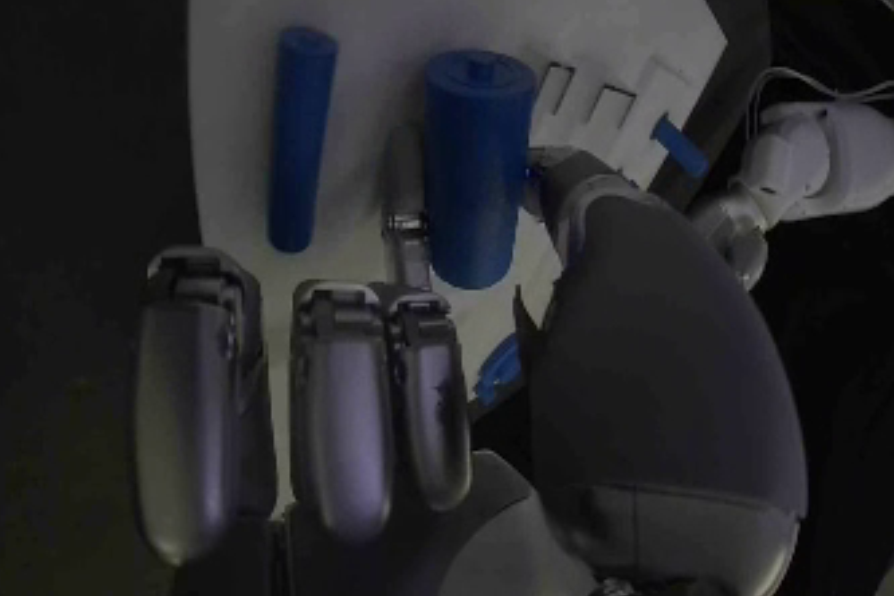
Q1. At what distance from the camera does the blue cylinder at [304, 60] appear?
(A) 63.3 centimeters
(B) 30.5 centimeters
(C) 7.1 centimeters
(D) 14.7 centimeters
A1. (C)

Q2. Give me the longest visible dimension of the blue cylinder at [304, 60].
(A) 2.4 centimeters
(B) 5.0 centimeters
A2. (B)

